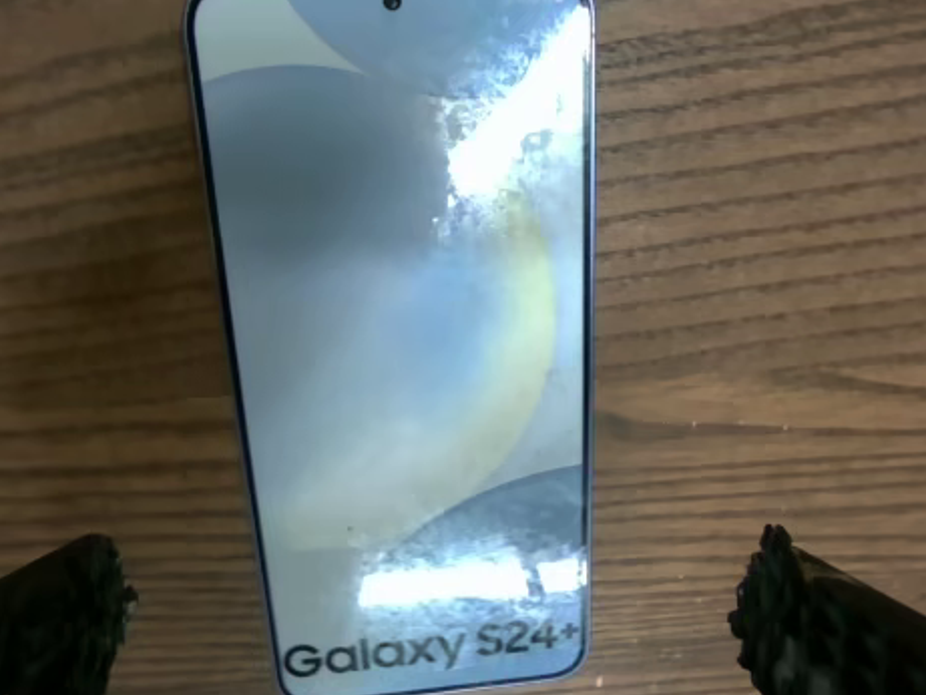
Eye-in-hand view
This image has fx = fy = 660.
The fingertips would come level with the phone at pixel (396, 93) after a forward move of 5.9 cm.
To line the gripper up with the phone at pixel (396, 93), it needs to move 0.8 cm to the left.
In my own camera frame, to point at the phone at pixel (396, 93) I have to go up.
